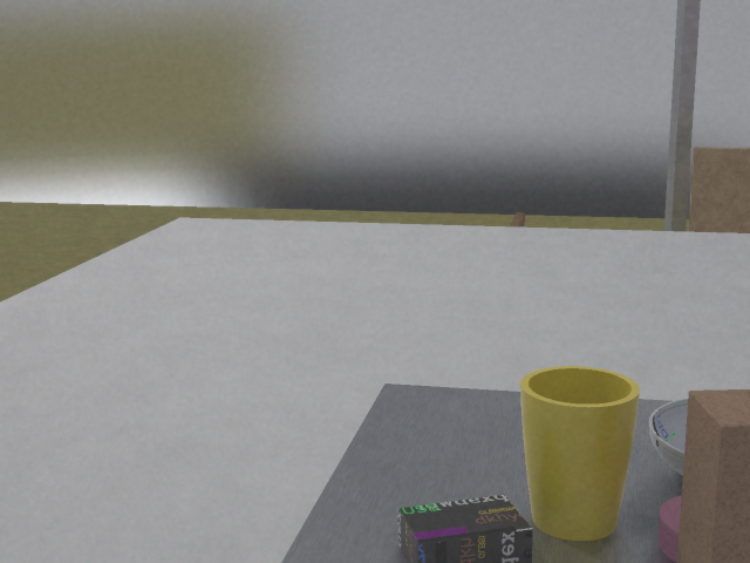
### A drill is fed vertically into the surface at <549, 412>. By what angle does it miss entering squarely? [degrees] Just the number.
87

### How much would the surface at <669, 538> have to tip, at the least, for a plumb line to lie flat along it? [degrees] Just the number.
0

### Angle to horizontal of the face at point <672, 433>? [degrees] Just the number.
48

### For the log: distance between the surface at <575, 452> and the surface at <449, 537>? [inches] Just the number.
3.6

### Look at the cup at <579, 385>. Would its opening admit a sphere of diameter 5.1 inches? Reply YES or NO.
NO.

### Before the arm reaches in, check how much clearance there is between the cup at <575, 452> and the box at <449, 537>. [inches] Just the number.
0.7

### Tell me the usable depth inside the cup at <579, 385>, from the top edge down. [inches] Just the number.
3.5

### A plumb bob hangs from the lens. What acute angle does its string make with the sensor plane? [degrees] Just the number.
15

